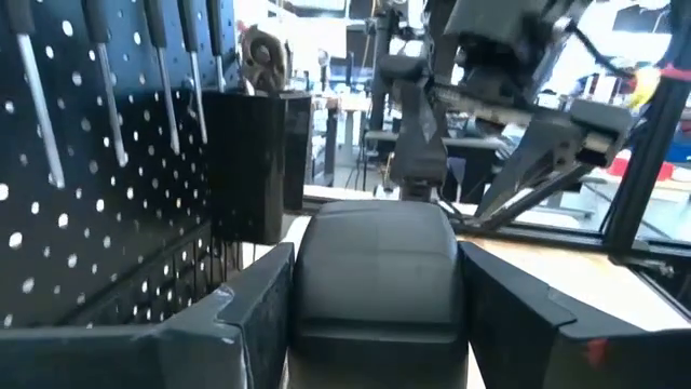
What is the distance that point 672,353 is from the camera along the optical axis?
0.042 metres

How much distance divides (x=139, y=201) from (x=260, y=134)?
10.2cm

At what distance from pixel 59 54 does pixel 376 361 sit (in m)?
0.216

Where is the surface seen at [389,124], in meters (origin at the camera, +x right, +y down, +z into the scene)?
(0.147, -0.263, 1.258)

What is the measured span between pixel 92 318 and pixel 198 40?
0.203 meters

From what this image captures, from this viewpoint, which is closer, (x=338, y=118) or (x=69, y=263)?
(x=69, y=263)

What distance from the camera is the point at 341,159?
3217 millimetres

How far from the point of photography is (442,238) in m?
0.100

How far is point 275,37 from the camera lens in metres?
0.234

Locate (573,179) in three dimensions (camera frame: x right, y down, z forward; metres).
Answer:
(0.396, -0.032, 0.609)

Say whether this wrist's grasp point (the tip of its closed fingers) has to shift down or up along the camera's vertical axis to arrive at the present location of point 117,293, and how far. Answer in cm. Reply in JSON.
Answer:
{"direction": "down", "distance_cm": 4.8}

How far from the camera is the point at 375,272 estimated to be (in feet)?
0.304

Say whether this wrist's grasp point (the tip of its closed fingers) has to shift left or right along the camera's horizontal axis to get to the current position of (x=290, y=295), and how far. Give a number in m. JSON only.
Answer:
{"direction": "left", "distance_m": 0.024}

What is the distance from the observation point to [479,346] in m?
0.087

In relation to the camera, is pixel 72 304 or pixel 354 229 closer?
pixel 354 229

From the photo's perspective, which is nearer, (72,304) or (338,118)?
(72,304)

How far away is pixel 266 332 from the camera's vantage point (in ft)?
0.229

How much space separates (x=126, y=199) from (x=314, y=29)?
7.044 ft

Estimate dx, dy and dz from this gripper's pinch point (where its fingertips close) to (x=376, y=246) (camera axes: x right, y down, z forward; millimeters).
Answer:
(-2, -5, -12)

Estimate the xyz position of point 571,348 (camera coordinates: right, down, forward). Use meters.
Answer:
(0.037, 0.025, 0.057)

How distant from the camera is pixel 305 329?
89mm

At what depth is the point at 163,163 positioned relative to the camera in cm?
28.0

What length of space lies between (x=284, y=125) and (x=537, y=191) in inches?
21.02

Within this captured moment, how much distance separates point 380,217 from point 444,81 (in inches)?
8.30

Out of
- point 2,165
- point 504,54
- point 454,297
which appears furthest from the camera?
point 504,54

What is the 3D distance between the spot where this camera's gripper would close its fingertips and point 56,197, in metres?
0.194

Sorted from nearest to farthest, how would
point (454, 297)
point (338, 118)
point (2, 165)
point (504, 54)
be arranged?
point (454, 297) < point (2, 165) < point (504, 54) < point (338, 118)
